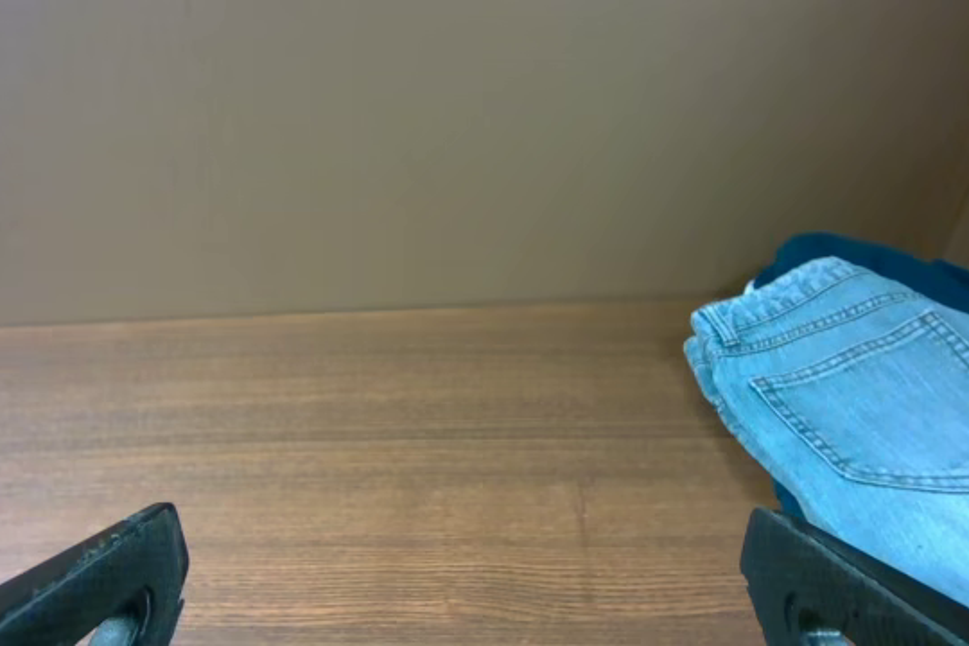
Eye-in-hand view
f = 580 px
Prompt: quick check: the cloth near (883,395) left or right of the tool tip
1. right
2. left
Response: 1

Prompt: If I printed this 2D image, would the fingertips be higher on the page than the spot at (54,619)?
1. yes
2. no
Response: 1

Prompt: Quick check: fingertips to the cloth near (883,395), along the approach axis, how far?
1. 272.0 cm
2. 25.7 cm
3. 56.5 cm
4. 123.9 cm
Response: 2

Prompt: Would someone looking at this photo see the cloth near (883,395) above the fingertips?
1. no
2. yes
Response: 2

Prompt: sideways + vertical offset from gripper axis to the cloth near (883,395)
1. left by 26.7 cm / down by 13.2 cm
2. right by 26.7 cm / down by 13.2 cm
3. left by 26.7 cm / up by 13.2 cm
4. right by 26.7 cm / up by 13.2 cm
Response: 2

